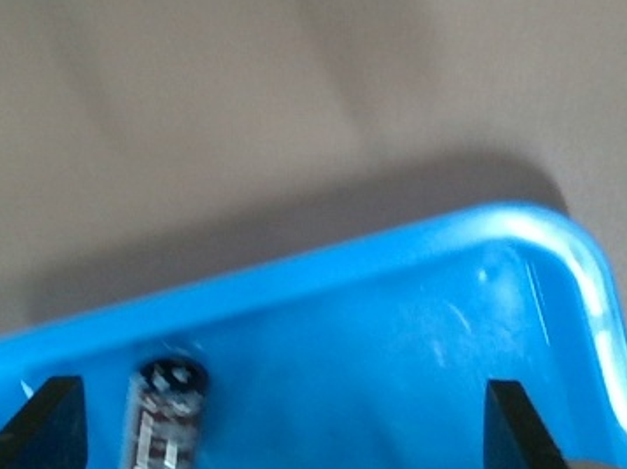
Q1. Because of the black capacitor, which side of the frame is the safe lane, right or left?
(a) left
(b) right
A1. b

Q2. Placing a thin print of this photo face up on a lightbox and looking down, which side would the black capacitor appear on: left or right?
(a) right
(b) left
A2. b

